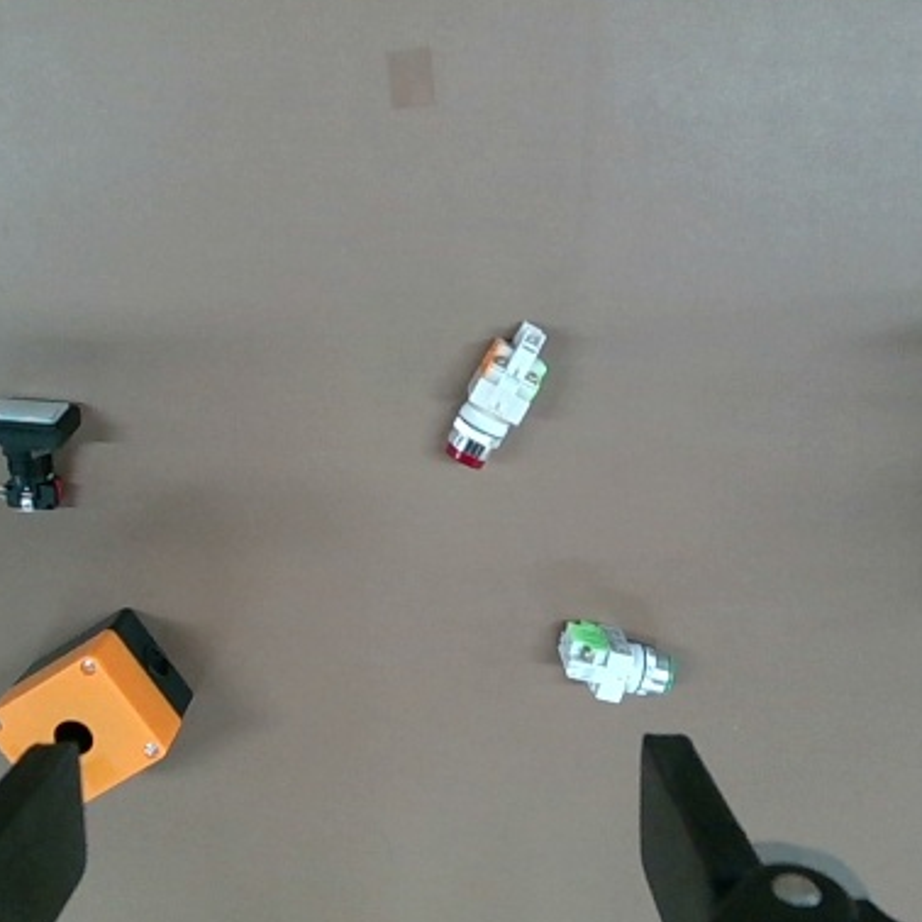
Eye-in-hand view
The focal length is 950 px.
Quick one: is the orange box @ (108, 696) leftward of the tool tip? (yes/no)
Yes.
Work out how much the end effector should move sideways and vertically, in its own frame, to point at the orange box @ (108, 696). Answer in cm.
Left: 16.1 centimeters; down: 12.4 centimeters.
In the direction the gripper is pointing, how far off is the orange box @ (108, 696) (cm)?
32.9 centimeters.
